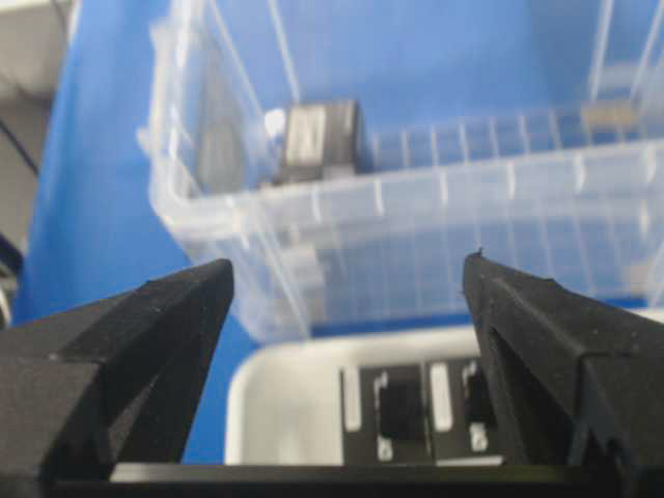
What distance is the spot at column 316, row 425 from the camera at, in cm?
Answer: Maybe 41.8 centimetres.
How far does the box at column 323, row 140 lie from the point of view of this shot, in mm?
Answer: The camera is 472 millimetres from the box at column 323, row 140.
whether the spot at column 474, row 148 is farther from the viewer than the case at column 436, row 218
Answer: Yep.
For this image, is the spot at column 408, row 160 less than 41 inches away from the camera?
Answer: Yep.
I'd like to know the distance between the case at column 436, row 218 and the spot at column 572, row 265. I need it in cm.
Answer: Approximately 10.3 centimetres.
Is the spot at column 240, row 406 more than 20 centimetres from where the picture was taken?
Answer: Yep.
